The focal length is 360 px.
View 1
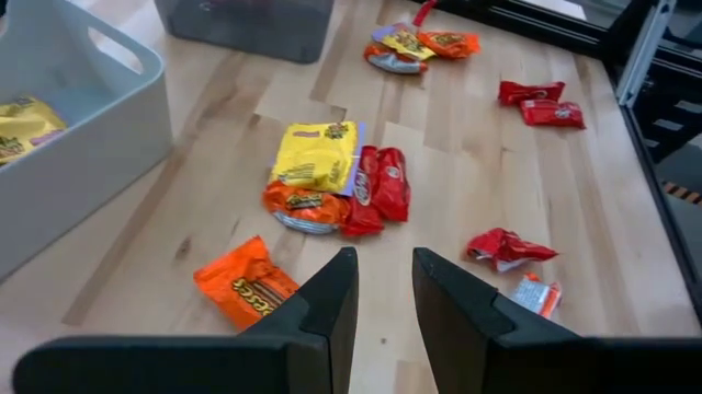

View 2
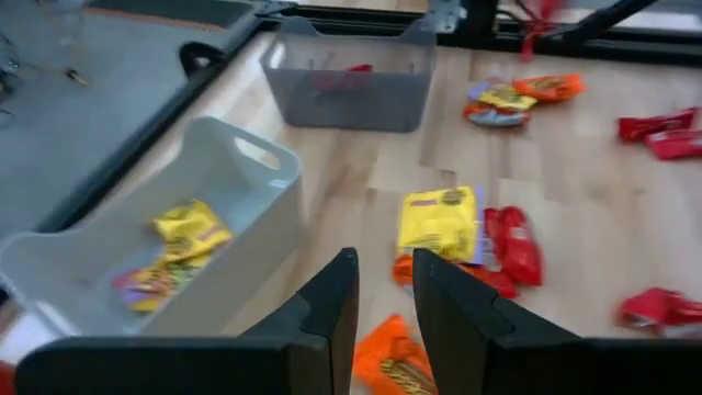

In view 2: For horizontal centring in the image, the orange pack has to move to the left.
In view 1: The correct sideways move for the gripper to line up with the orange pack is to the left.
